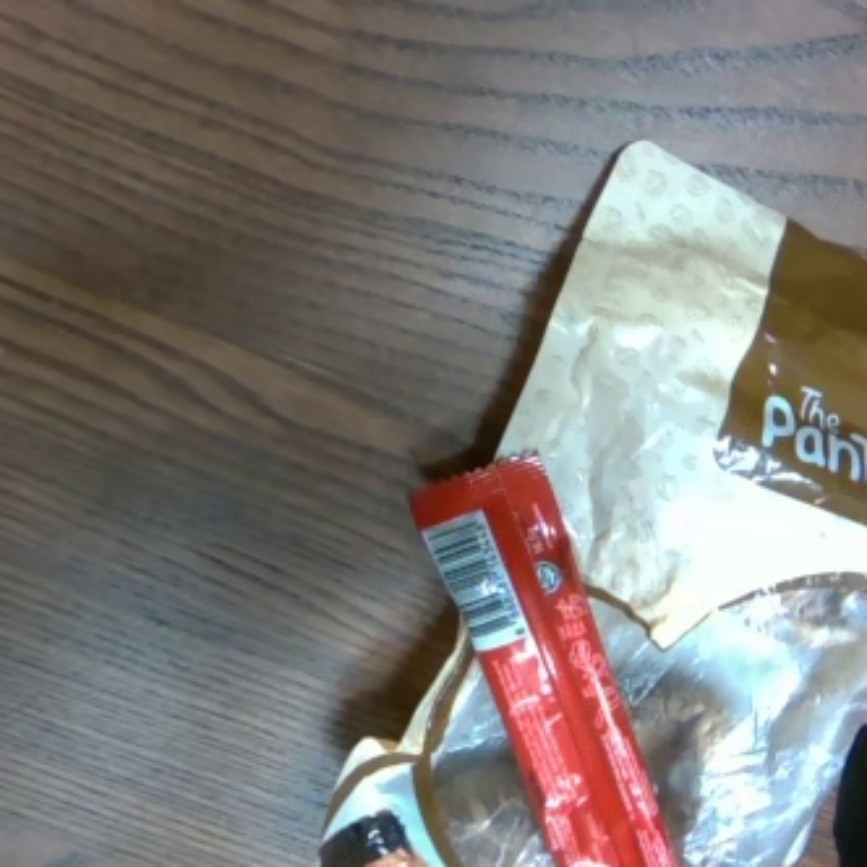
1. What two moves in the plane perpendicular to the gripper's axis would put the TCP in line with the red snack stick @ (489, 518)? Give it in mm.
It's 28 millimeters to the right and 26 millimeters down.
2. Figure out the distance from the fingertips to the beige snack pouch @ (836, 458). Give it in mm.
150 millimeters in a straight line.
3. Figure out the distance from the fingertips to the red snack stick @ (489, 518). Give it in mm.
112 millimeters in a straight line.
